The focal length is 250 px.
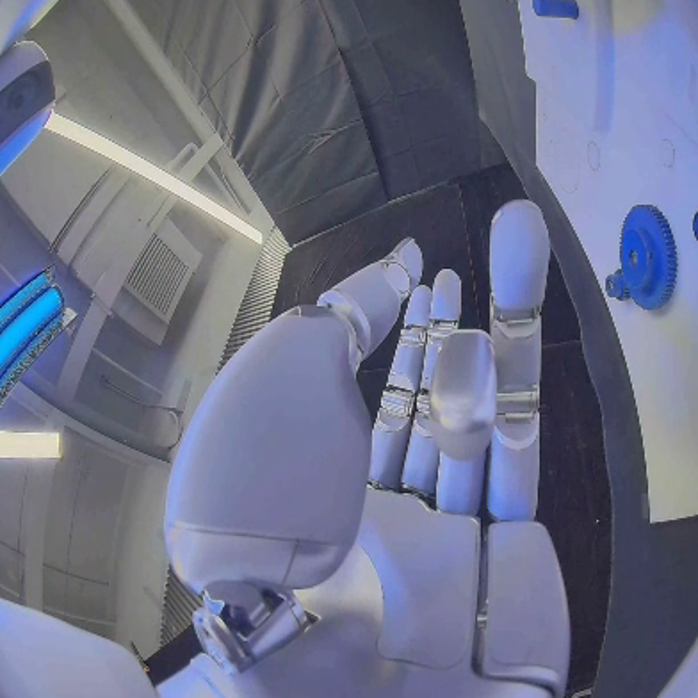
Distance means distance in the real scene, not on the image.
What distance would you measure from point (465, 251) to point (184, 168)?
191.1 cm

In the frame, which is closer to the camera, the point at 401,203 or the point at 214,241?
the point at 401,203

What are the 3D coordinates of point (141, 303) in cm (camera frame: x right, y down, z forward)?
(-139.7, -24.4, 127.6)

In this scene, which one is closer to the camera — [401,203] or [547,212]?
[547,212]

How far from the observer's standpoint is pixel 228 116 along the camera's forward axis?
92.6 cm

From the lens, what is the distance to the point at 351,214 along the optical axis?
1247 mm

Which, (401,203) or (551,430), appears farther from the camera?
(401,203)

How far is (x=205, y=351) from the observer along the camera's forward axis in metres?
1.589

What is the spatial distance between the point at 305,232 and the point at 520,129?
1277mm

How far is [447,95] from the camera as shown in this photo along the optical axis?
2.391 ft

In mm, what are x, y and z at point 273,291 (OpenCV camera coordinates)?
(-429, -263, 1321)

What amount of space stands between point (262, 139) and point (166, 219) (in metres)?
0.976

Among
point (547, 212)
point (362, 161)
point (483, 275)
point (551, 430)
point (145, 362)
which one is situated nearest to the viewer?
point (547, 212)

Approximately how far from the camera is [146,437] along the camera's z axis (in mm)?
1251

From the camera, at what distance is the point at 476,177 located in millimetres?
913

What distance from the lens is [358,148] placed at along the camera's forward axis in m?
0.988

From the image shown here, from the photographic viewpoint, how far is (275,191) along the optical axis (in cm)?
122.5

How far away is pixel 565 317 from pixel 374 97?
982 mm

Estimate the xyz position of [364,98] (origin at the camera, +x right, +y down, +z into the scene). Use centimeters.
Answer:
(6.1, -85.5, 82.6)

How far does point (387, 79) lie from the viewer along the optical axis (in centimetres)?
74.9

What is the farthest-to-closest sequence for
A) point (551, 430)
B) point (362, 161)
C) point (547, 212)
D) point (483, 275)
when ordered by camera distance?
point (362, 161) > point (483, 275) > point (551, 430) > point (547, 212)

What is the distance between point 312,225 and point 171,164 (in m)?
1.369

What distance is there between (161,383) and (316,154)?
1.496 metres
